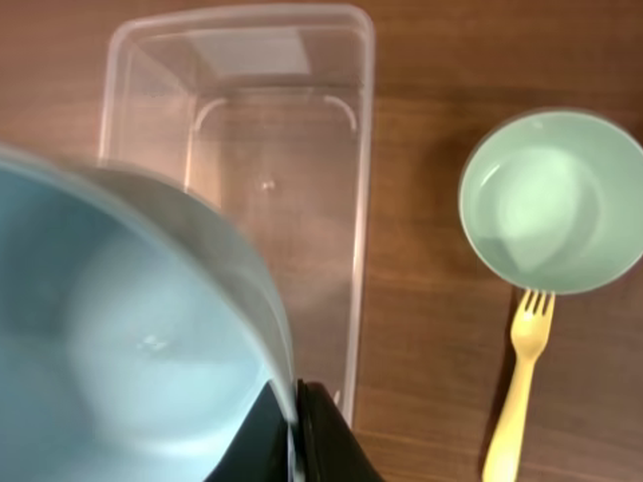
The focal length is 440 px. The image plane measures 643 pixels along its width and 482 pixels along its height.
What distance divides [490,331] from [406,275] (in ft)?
0.248

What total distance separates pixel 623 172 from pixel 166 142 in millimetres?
358

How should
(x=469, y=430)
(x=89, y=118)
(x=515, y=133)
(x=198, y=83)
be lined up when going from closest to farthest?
(x=515, y=133) → (x=469, y=430) → (x=198, y=83) → (x=89, y=118)

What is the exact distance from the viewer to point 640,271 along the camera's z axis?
32.1 centimetres

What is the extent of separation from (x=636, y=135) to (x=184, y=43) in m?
0.336

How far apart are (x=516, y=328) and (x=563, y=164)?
0.128 meters

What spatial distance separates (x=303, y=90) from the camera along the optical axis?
0.370 m

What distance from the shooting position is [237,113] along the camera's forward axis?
1.241 ft

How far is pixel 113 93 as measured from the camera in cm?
29.4

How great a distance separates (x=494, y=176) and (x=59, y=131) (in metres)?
0.399

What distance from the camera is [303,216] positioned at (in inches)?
14.38

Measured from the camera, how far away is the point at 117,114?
0.295m

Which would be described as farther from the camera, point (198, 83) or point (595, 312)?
point (198, 83)

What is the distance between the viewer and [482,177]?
33.9 centimetres

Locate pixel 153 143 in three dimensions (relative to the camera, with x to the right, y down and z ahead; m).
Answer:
(-0.155, -0.089, 0.392)

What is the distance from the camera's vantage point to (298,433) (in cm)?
7.5

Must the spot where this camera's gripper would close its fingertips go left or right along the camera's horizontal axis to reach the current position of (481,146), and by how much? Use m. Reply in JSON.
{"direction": "right", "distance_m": 0.112}

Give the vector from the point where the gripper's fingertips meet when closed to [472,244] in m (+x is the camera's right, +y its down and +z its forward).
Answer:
(0.117, -0.032, 0.235)

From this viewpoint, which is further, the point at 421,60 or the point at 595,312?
the point at 421,60

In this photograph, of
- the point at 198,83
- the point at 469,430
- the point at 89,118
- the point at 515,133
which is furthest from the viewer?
the point at 89,118

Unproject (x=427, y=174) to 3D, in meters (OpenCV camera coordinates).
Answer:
(0.084, -0.053, 0.350)

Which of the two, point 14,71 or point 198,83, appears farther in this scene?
point 14,71

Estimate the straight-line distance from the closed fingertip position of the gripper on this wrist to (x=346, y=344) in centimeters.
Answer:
26.6

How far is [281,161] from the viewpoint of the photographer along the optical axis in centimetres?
37.0

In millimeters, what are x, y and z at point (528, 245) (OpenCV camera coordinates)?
(156, 4, 334)

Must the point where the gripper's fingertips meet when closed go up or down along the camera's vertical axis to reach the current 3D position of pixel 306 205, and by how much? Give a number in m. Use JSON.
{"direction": "up", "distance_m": 0.064}

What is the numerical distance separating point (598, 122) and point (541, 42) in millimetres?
93
